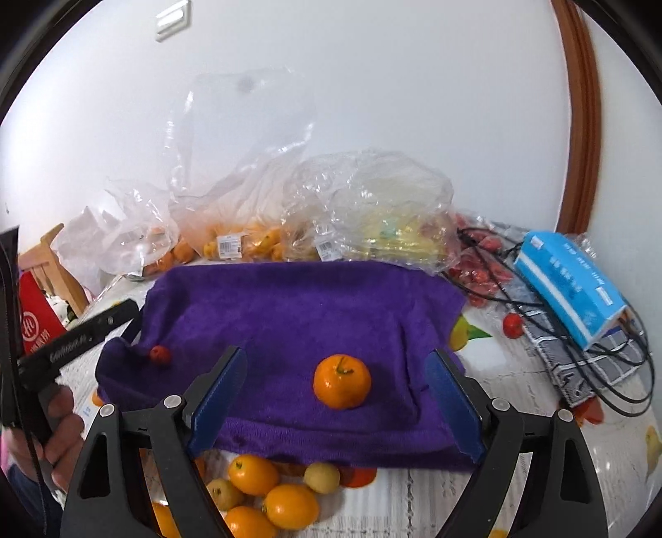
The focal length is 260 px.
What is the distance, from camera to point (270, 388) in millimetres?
202

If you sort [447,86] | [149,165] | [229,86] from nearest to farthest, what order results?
[229,86], [447,86], [149,165]

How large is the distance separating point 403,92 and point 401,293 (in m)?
0.33

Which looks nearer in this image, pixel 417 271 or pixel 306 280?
pixel 417 271

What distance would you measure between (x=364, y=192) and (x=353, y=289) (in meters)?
0.14

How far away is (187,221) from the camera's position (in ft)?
0.94

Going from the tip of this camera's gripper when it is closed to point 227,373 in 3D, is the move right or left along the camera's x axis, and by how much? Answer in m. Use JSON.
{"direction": "left", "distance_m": 0.042}

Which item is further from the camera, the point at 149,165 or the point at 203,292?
the point at 149,165

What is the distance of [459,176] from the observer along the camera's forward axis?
387 mm

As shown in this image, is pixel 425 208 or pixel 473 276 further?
pixel 473 276

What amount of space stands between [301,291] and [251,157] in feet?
0.54

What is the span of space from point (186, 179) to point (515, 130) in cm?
51.2

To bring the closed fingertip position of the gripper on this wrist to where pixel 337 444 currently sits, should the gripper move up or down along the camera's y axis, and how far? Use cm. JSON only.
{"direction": "down", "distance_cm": 6.4}

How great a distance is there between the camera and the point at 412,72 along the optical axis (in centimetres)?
29.5

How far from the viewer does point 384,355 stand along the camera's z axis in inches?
8.79

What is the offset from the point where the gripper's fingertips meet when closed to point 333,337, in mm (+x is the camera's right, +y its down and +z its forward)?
(-4, 19, 118)

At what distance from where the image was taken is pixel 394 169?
0.17 meters

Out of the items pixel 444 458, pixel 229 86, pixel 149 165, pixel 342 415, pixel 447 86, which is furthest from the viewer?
pixel 149 165

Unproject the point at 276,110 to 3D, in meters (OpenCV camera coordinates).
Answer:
(-0.072, -0.207, 0.252)

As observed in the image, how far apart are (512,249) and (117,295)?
665mm

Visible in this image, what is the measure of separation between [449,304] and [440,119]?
310 millimetres

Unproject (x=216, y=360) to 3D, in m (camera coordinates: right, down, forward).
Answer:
(-0.120, 0.079, 0.227)

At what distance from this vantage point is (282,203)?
323 mm

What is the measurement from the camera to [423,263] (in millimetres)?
265

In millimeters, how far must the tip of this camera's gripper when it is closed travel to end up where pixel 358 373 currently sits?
55

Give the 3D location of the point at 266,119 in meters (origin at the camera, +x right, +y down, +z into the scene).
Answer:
(-0.085, -0.199, 0.259)

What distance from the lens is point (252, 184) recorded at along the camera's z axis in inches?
10.63
